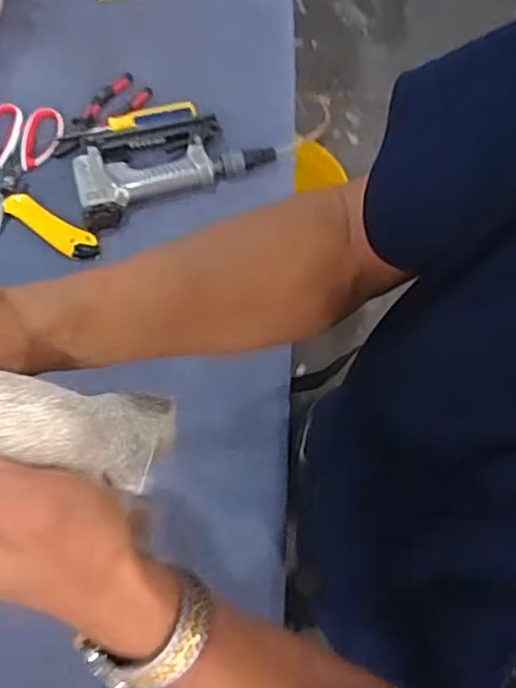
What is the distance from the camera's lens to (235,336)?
14.14 inches

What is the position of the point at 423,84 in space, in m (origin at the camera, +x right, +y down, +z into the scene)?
(0.089, -0.139, 0.355)

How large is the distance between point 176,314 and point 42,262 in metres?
0.535

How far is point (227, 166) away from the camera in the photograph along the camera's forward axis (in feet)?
2.715

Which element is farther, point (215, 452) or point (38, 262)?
point (38, 262)

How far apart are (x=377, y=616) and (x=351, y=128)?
1.575 meters

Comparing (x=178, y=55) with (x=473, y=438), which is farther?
(x=178, y=55)

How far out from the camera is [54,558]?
8.83 inches

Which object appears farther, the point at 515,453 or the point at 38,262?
the point at 38,262

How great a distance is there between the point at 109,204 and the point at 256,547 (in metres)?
0.440

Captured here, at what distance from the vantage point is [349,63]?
1.990 m

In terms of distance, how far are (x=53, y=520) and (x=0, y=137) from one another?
2.600ft

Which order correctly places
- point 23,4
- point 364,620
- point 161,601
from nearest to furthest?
1. point 161,601
2. point 364,620
3. point 23,4

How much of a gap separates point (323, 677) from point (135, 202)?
0.623m

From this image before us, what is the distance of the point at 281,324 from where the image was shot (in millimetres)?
375

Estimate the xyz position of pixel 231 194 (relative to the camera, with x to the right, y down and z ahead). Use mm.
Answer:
(-35, -193, 843)

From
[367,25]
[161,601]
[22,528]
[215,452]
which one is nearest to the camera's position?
[22,528]

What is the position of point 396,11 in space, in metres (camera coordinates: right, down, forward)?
(0.411, -0.984, 1.962)

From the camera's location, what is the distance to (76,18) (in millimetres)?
952

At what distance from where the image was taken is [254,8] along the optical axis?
0.965 metres

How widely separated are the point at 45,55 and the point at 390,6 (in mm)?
1370

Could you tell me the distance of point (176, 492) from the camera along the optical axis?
68.0 cm

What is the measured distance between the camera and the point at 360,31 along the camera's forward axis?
1974 millimetres
